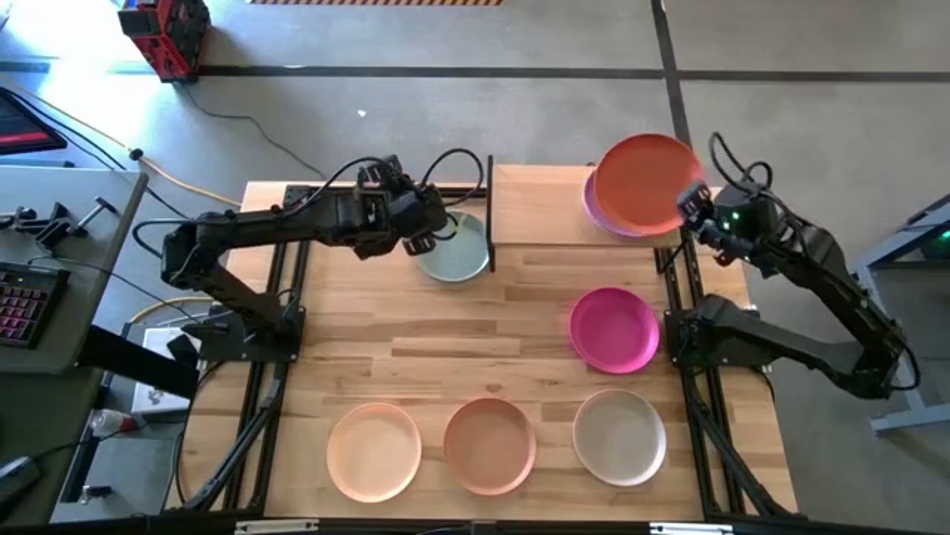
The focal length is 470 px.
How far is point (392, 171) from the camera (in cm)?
78.1
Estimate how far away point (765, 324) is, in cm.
85.5
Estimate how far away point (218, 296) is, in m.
0.789
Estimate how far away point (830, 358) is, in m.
0.760
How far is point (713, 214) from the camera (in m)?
0.788
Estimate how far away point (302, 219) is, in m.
0.665
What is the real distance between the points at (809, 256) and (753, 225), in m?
0.081
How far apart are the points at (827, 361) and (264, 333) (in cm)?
99.1
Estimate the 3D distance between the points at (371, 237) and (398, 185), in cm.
17.0
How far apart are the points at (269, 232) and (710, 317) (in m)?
0.785
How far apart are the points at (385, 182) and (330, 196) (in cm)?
13.5
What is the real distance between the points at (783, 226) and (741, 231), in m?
0.053
